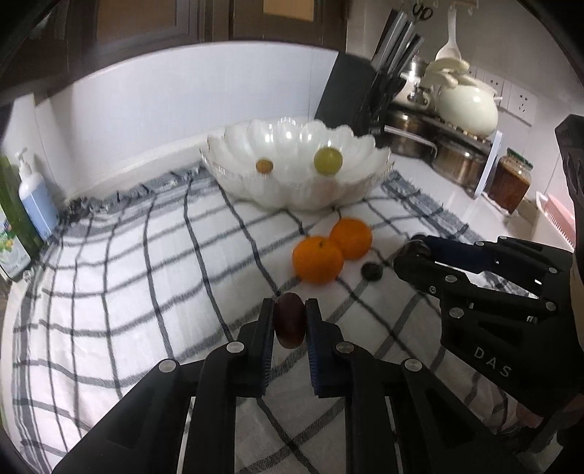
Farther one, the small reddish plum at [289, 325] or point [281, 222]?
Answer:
It would be point [281, 222].
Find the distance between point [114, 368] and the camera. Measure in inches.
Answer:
5.1 in.
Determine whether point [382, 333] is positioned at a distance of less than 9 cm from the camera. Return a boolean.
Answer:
False
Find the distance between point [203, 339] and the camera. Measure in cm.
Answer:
Estimated at 16.5 cm.
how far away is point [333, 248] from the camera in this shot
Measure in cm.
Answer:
Around 19.8 cm.
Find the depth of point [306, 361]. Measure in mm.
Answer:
It's about 156 mm away.
